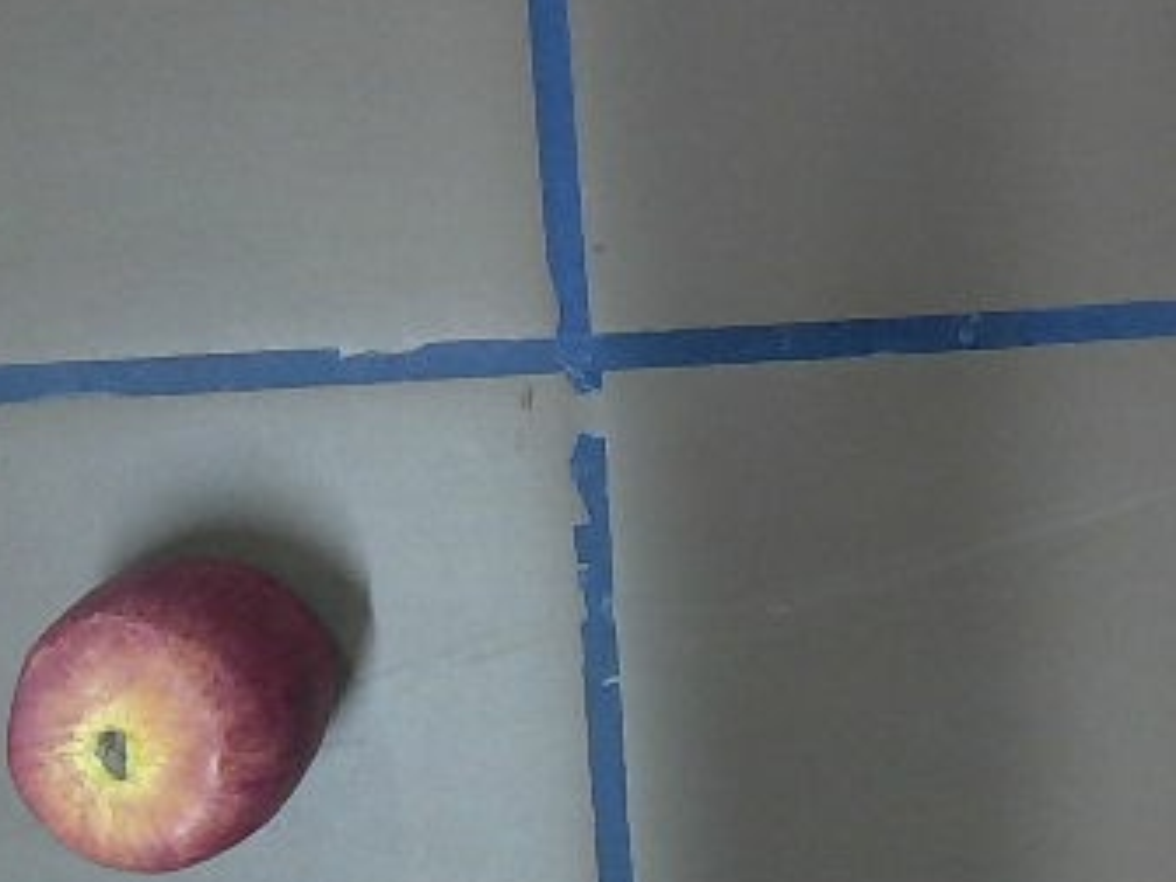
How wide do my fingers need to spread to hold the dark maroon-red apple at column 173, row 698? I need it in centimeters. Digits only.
8.3
